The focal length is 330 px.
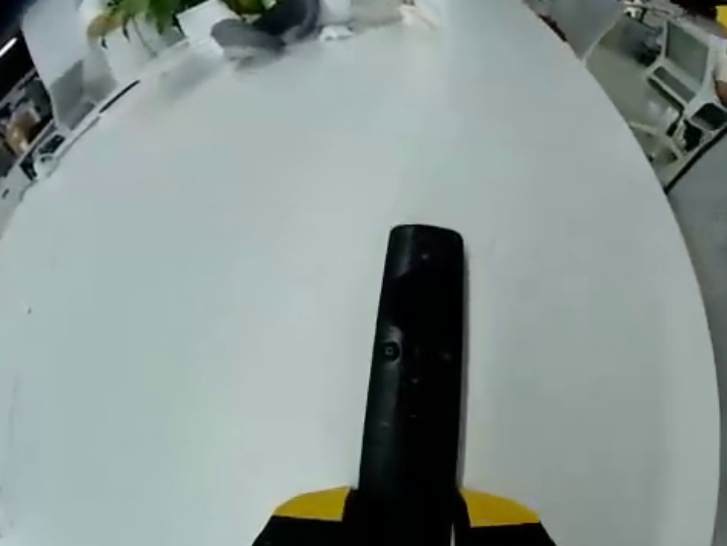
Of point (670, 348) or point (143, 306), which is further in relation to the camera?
point (143, 306)

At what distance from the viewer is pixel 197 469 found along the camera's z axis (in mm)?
121

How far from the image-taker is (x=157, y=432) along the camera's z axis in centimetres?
13.2

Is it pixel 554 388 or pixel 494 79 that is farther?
pixel 494 79

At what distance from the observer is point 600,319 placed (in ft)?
0.440

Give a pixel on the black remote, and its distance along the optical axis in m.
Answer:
[412, 386], 0.110 m

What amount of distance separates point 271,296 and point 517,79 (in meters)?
0.326

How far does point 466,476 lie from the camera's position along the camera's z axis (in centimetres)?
10.7

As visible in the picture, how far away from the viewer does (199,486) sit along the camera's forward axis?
11.6 centimetres

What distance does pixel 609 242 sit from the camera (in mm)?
159

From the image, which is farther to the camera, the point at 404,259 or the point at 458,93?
the point at 458,93

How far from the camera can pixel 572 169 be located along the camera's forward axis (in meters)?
0.194

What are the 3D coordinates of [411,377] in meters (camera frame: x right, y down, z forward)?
(0.017, 0.038, 0.111)

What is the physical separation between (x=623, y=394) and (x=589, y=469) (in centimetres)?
4.2

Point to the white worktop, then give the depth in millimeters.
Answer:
[208, 317], 163 millimeters

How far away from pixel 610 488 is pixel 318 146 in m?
0.274

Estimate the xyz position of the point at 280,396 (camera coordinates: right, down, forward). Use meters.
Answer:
(-0.039, 0.054, 0.136)

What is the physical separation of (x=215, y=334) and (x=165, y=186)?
0.549 ft

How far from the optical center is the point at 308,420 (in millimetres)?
128
